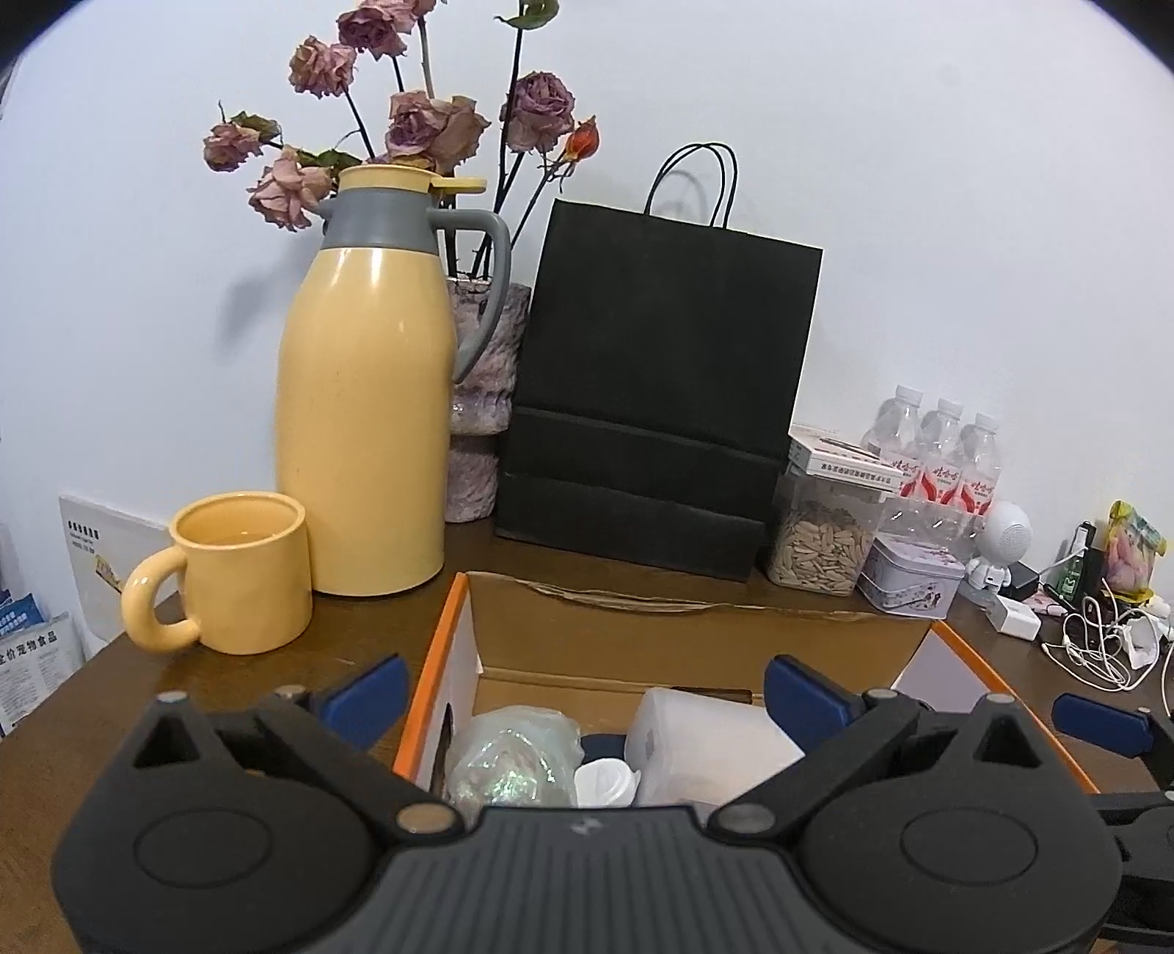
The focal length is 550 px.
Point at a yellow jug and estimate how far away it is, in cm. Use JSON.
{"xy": [368, 365], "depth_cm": 32.7}
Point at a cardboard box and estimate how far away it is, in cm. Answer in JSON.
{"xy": [511, 641], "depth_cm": 31.6}
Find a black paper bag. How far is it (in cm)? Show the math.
Position in the image: (666, 336)
Edges: (520, 355), (792, 406)
Size in the image = sqrt((792 - 520)^2 + (406 - 355)^2) = 277 px
True size: about 25.1 cm
Distance = focal length * true size / size in the image = 550 * 25.1 / 277 = 49.8 cm
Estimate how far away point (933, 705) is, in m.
0.31
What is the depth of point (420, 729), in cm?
17.8
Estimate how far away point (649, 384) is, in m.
0.48
